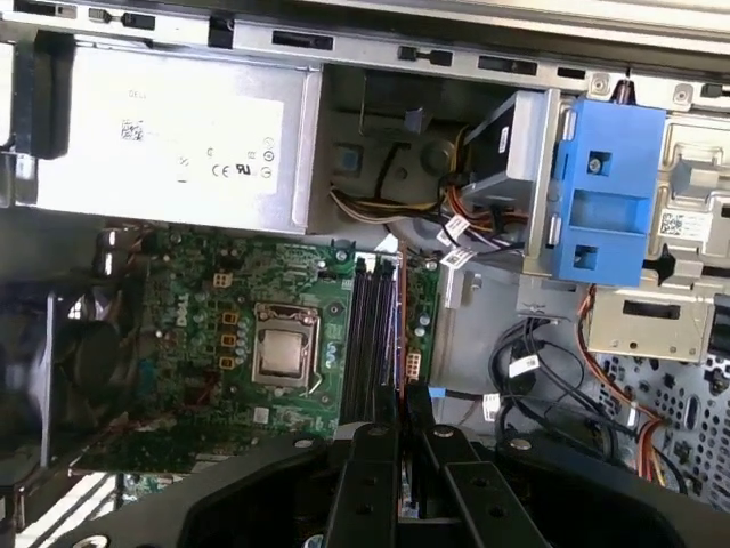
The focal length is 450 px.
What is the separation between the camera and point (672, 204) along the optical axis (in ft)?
0.71

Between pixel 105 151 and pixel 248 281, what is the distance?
6.52 inches

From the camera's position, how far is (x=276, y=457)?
10.3cm

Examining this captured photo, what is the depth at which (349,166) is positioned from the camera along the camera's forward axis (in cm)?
36.3

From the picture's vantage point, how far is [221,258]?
360 millimetres

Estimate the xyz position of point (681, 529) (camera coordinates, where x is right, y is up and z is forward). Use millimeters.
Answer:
(51, -41, 73)

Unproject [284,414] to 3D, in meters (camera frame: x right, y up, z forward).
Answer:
(-0.067, -0.113, 0.374)

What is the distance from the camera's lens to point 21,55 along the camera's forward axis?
19.6 centimetres

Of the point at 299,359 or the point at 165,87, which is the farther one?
the point at 299,359

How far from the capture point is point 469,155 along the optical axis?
0.30m

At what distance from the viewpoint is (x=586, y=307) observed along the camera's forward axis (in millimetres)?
321

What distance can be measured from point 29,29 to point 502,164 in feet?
0.73

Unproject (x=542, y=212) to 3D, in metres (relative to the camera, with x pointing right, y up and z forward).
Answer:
(0.083, 0.031, 0.211)

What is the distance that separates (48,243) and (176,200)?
9.1 centimetres

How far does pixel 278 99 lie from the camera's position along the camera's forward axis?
210 mm

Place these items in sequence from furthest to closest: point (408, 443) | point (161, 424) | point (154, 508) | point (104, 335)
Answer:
point (161, 424) → point (104, 335) → point (408, 443) → point (154, 508)

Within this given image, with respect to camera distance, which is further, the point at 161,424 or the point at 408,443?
the point at 161,424

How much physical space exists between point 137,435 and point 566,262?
331mm

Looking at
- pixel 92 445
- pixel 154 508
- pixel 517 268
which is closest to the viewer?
pixel 154 508

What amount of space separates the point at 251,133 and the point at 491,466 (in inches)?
7.00

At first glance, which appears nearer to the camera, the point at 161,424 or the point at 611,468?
the point at 611,468

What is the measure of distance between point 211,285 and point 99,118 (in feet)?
0.56

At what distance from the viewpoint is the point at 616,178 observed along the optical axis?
0.673ft
